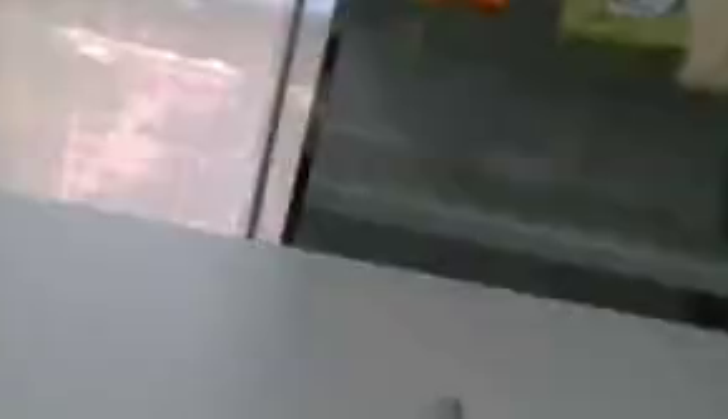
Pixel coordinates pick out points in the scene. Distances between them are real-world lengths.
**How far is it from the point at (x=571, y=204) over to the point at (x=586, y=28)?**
The 3D distance between the point at (x=571, y=204) and the point at (x=586, y=28) comes to 40.5 cm.

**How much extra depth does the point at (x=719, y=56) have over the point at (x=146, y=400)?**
The depth of the point at (x=719, y=56) minus the depth of the point at (x=146, y=400) comes out to 84.7 cm.

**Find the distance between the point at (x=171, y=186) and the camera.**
From the viewpoint of this photo, the point at (x=171, y=186) is 173.3 cm away.

